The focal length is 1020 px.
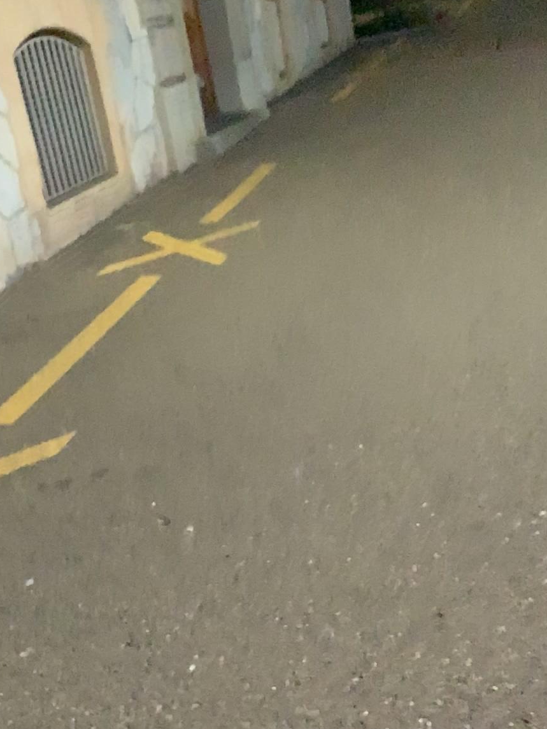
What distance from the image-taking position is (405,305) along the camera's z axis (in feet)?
15.0

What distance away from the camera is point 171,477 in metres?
3.37

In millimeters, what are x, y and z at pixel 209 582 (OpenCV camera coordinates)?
(-172, 589, 2757)

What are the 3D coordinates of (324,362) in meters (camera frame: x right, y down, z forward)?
(0.20, -0.01, 4.11)

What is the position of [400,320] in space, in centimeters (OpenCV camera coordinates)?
(55, -19, 443)

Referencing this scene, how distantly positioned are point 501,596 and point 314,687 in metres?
0.53

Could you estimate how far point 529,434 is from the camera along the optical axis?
324cm

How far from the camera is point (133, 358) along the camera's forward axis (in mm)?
4477

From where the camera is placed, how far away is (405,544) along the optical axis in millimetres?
2775

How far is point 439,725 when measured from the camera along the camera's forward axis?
211cm

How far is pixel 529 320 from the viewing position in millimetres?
4146

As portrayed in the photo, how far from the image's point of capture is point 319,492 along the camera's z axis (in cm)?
311

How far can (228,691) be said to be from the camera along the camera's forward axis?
231cm
